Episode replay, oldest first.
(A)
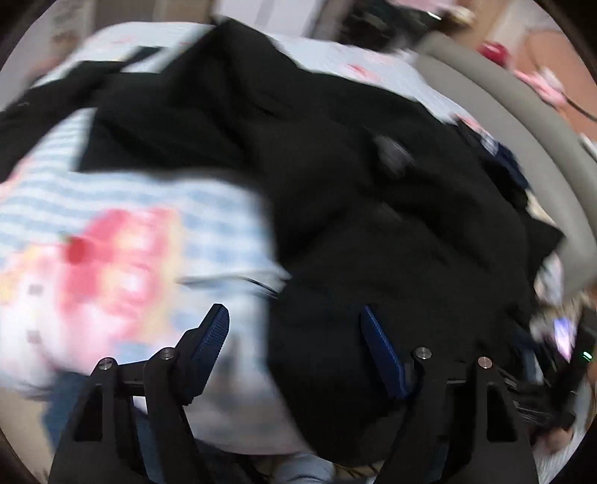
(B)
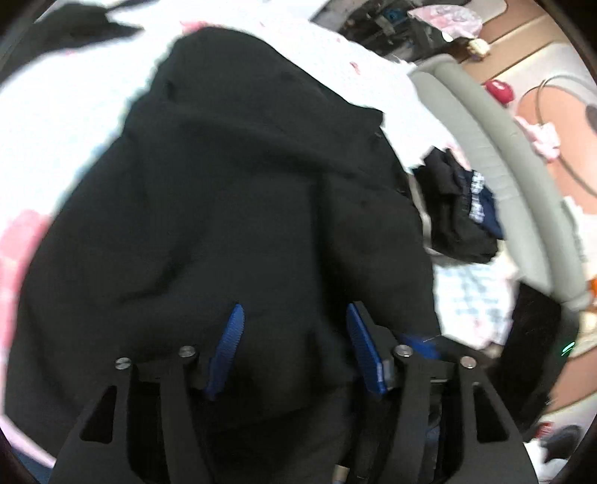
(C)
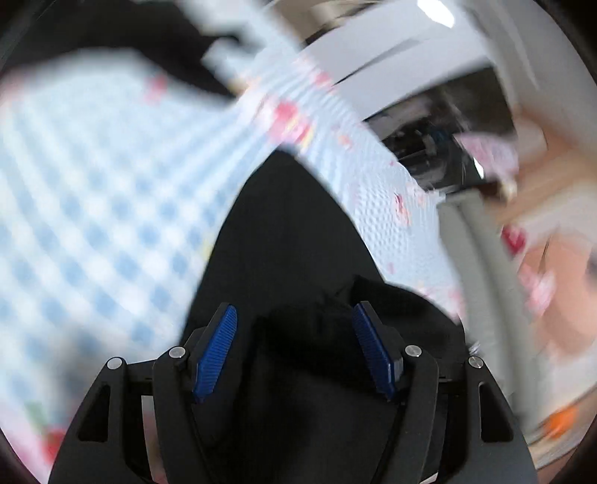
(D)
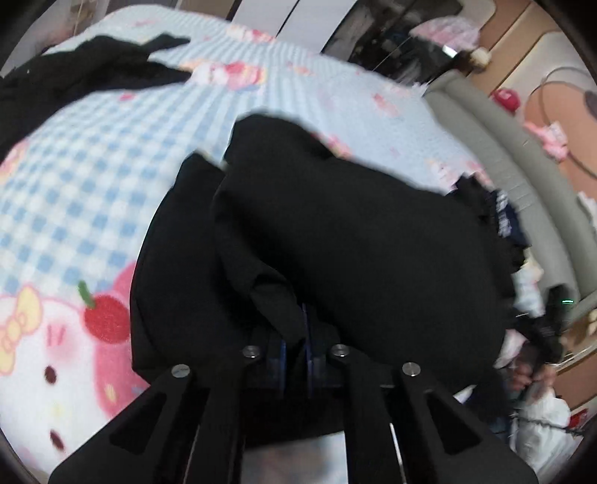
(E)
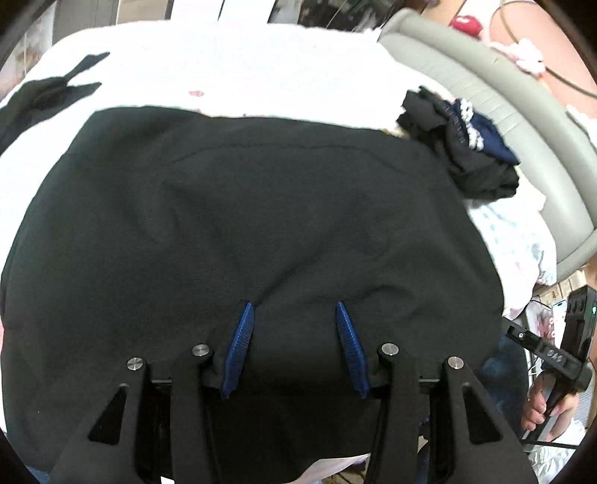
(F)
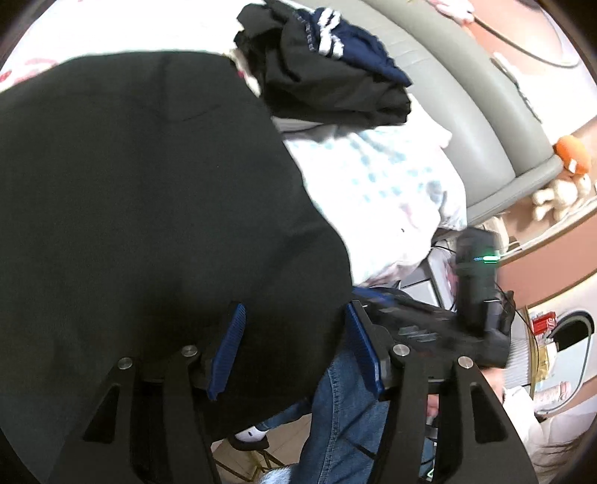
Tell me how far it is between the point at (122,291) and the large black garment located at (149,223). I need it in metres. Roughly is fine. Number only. 0.04
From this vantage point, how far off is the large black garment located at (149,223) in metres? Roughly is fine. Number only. 0.12
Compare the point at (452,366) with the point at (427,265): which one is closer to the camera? point at (452,366)
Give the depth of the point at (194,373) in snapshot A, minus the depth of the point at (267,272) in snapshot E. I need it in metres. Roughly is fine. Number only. -0.06
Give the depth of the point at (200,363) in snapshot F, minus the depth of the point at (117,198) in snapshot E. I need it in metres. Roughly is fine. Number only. -0.07
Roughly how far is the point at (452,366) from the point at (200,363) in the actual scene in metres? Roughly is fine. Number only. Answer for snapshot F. 0.09
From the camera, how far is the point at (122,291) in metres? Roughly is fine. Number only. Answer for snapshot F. 0.10
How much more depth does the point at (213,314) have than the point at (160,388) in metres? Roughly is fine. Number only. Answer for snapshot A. 0.05
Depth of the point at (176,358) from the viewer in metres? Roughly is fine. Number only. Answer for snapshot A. 0.07
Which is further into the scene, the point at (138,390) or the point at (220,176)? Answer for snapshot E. point at (220,176)
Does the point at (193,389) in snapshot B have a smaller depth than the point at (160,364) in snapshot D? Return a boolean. True
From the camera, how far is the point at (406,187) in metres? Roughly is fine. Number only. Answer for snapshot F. 0.35
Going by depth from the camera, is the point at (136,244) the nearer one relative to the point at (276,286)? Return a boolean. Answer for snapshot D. False
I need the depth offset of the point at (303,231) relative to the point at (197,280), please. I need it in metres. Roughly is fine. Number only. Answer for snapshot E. 0.02
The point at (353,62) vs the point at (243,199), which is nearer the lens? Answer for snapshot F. point at (243,199)
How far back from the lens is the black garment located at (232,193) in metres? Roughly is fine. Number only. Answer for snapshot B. 0.18
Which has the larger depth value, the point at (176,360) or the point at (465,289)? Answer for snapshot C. point at (465,289)
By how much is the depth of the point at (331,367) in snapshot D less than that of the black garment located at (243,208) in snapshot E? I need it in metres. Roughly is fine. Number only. 0.08
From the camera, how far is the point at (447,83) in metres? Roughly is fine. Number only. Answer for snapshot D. 0.98
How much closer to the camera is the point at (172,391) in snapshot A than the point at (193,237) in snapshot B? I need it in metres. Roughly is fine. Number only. 0.11
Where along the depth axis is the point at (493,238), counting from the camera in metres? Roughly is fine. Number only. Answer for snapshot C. 1.01
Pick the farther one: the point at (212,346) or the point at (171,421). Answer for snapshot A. point at (212,346)
